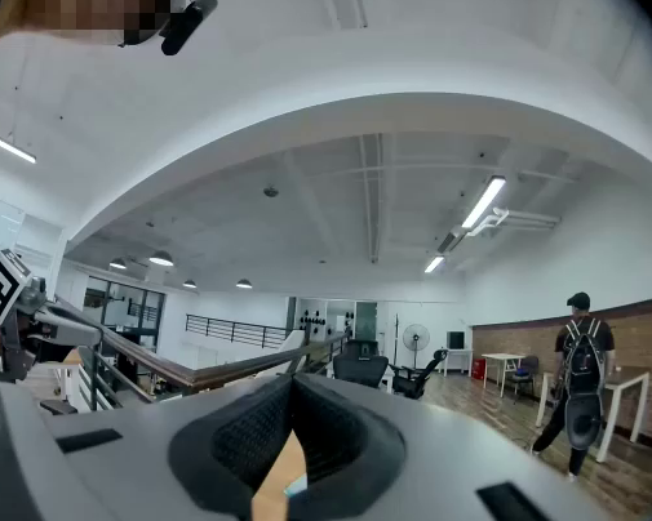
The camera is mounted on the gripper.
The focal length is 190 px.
The point at (x=186, y=178) vs the point at (x=418, y=115): is the first one farther from the camera? Yes or no? yes
From this vantage point, how far off is the point at (x=233, y=369)? 765 millimetres
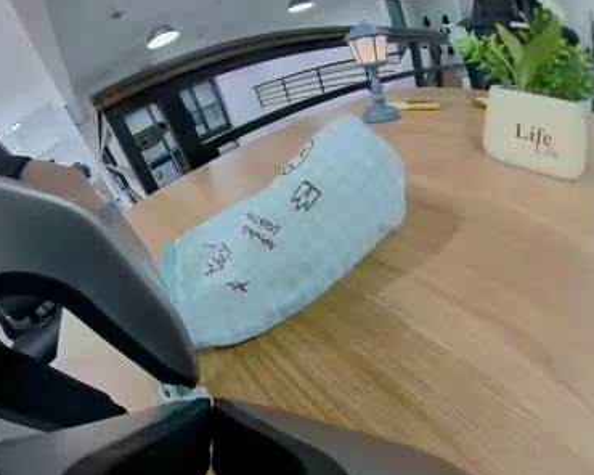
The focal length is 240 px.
The point at (x=151, y=77) vs the point at (x=188, y=129): is the first one farther from the camera? Yes or no? no
From this vantage point, how far off is the point at (x=360, y=272)? 164 millimetres
